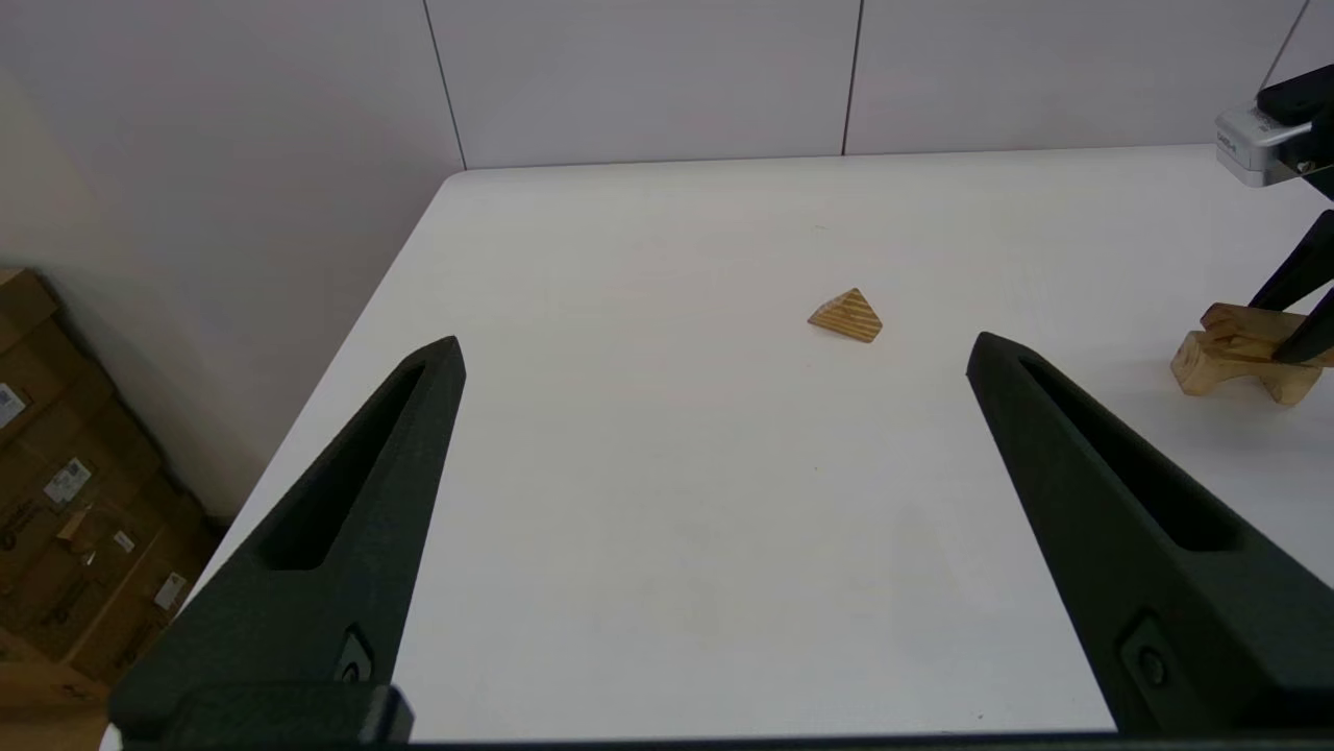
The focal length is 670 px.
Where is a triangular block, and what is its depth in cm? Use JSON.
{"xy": [845, 314], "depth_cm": 47.7}
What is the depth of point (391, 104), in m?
0.68
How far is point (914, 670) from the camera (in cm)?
29.1
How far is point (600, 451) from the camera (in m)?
0.40
